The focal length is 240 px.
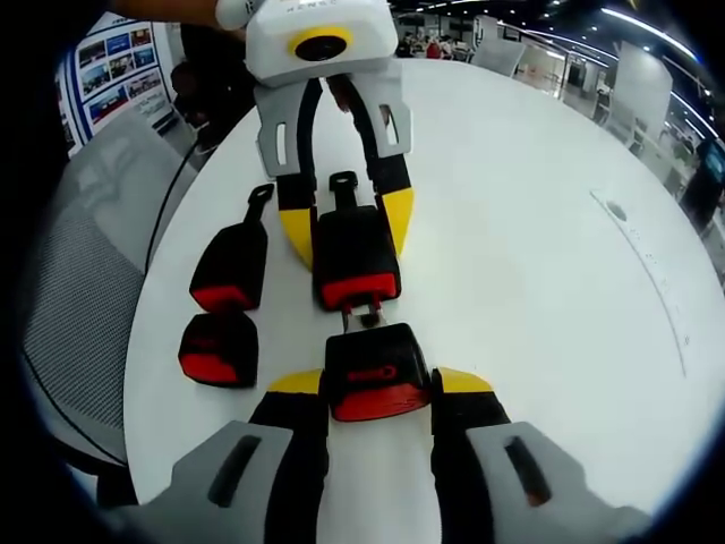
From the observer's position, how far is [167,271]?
0.600ft

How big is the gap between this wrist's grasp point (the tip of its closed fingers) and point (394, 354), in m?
0.025

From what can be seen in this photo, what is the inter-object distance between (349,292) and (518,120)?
0.502 metres

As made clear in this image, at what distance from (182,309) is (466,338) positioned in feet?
0.714

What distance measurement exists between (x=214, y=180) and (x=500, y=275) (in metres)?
0.368

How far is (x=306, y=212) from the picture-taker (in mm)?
142

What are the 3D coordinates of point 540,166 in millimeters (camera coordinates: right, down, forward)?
(232, -137, 245)

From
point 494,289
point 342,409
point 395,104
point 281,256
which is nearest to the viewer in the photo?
point 342,409

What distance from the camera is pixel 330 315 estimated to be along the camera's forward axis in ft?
0.482

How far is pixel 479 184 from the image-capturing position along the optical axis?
0.717ft

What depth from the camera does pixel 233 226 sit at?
16.7 cm

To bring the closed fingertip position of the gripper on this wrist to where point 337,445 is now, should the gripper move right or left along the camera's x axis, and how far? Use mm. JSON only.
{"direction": "left", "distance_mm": 22}

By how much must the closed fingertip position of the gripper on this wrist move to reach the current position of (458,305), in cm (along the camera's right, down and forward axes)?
(5.1, -3.7, 1.9)

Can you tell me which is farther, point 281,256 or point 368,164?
point 281,256

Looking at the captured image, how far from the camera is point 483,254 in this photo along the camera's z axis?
0.544 ft

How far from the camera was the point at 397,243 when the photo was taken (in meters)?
0.161

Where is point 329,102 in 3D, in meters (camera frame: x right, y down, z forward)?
(-0.094, -0.368, 0.441)

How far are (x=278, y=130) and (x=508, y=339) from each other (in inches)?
7.44

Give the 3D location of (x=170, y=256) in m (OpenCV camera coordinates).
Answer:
(-0.220, -0.011, 0.195)

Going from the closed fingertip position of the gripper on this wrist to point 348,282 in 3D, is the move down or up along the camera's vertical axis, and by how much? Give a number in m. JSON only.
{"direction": "up", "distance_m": 0.053}

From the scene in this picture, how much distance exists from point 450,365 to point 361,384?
0.054 m

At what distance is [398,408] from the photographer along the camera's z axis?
0.096 meters

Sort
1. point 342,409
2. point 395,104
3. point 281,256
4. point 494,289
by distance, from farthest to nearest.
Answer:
1. point 281,256
2. point 494,289
3. point 395,104
4. point 342,409

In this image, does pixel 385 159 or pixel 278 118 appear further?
pixel 385 159

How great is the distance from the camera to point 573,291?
13.8cm

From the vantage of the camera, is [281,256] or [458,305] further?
[281,256]

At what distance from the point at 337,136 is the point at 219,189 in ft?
0.594
